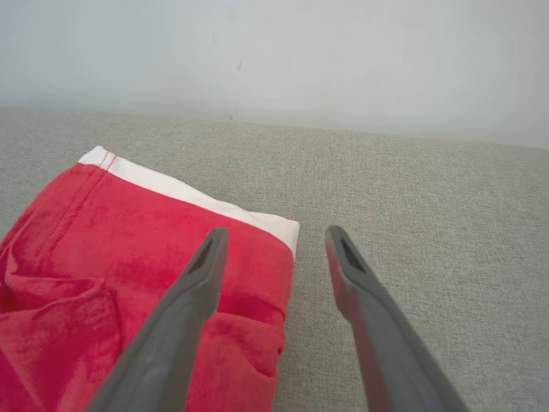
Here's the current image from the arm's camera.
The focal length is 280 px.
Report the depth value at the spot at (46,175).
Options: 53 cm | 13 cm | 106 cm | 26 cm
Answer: 26 cm
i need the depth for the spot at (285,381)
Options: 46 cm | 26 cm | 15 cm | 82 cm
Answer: 15 cm
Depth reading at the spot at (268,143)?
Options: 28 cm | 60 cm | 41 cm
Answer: 28 cm
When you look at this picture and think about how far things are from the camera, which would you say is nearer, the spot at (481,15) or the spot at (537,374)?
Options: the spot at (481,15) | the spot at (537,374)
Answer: the spot at (537,374)
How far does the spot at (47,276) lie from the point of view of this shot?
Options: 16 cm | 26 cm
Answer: 16 cm
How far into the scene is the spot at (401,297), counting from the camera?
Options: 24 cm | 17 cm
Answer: 17 cm
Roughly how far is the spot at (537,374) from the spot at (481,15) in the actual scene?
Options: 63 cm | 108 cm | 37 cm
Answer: 37 cm
